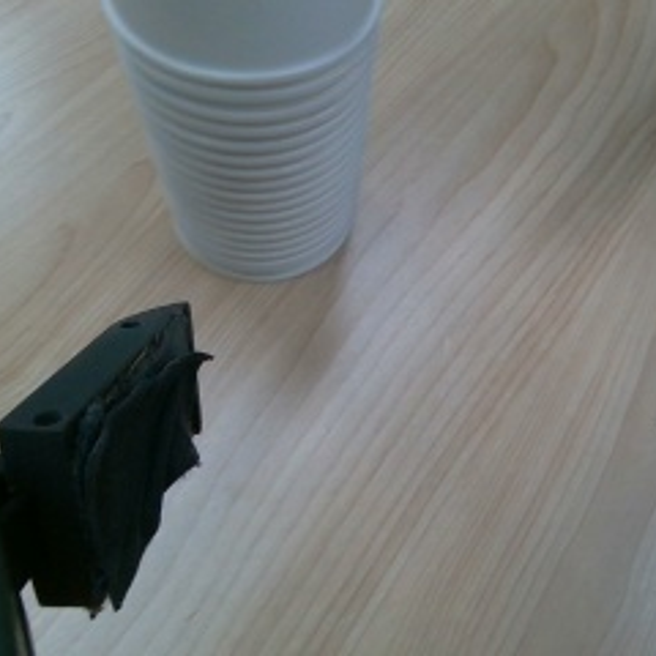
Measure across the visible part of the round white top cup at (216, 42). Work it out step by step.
Physical size ≈ 5.7 cm
Edges: (124, 42), (356, 42)
Size in the image = 356 - 124 = 232 px
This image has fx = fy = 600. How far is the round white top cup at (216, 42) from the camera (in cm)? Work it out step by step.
Depth = focal length · physical size / size in the image = 600 · 5.7 / 232 = 14.7 cm
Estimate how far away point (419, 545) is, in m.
0.188
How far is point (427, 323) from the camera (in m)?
0.224
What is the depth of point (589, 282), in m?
0.239
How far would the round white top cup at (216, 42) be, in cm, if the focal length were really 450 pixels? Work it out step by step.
Depth = focal length · physical size / size in the image = 450 · 5.7 / 232 = 11.1 cm
